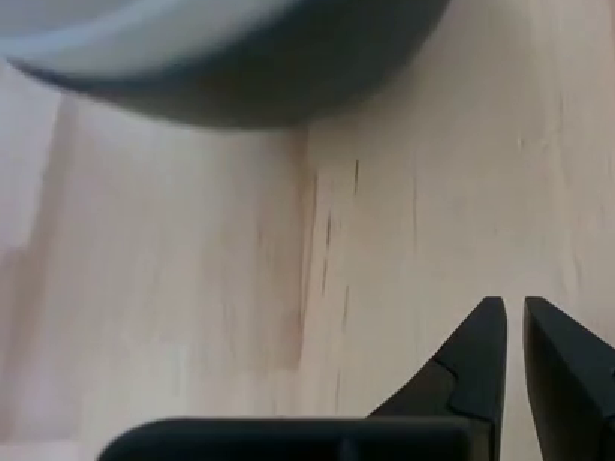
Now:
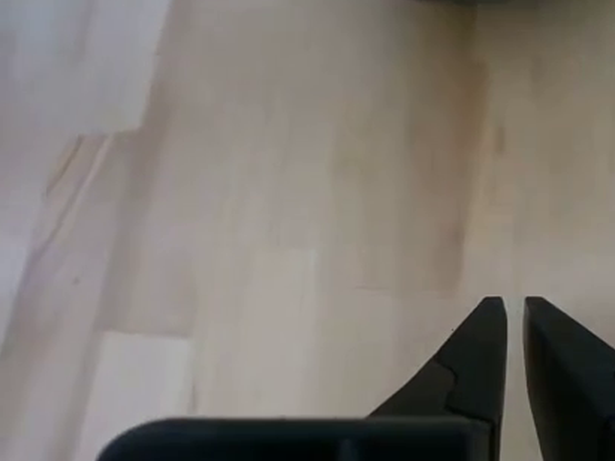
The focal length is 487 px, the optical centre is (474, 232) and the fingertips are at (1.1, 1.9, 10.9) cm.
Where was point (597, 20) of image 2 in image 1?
[402, 121]
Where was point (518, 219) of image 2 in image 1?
[347, 295]
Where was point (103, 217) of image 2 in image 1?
out of view
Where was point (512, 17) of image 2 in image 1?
[336, 127]
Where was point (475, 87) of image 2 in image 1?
[307, 188]
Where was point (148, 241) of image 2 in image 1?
[37, 353]
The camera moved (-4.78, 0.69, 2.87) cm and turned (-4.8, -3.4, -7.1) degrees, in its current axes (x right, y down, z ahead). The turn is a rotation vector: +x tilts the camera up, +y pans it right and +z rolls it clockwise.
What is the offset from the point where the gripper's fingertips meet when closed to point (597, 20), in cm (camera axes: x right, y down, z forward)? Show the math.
Match in image 1: (402, 121)
Lens distortion: small
With the camera's turn undone = (402, 121) rotated by (4.8, 3.4, 7.1) degrees = (447, 72)
Disparity in x = 447 − 597 = -150 px
Pixels from centre = 447 − 474 = -27 px
Depth = (focal length × move right − pixels from centre × move ahead) ÷ disparity = (487 × (-4.78) − (-27) × 2.87) ÷ (-150) = (-2327.86 − (-77.49)) ÷ (-150) = -2250.37 ÷ (-150) = 15.0 cm
Right of the camera = (x − centre x) × depth ÷ focal length = (597 − 474) × 15.0 ÷ 487 = 3.8 cm
Down from the camera = (y − centre y) × depth ÷ focal length = (20 − 232) × 15.0 ÷ 487 = -6.5 cm
From the fingertips = (right, down, depth) − fingertips = (3.8, -6.5, 15.0) − (1.1, 1.9, 10.9) = (2.7, -8.4, 4.1) cm
Would the fingertips close on that exact spot? no
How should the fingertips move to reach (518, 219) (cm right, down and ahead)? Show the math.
Match in image 1: (347, 295)
Lens distortion: small
With the camera's turn undone = (347, 295) rotated by (4.8, 3.4, 7.1) degrees = (374, 239)
Disparity in x = 374 − 518 = -144 px
Pixels from centre = 374 − 474 = -100 px
Depth = (focal length × move right − pixels from centre × move ahead) ÷ disparity = (487 × (-4.78) − (-100) × 2.87) ÷ (-144) = (-2327.86 − (-287)) ÷ (-144) = -2040.86 ÷ (-144) = 14.2 cm
Right of the camera = (x − centre x) × depth ÷ focal length = (518 − 474) × 14.2 ÷ 487 = 1.3 cm
Down from the camera = (y − centre y) × depth ÷ focal length = (219 − 232) × 14.2 ÷ 487 = -0.4 cm
From the fingertips = (right, down, depth) − fingertips = (1.3, -0.4, 14.2) − (1.1, 1.9, 10.9) = (0.2, -2.3, 3.3) cm
Would the fingertips close on that exact spot? no
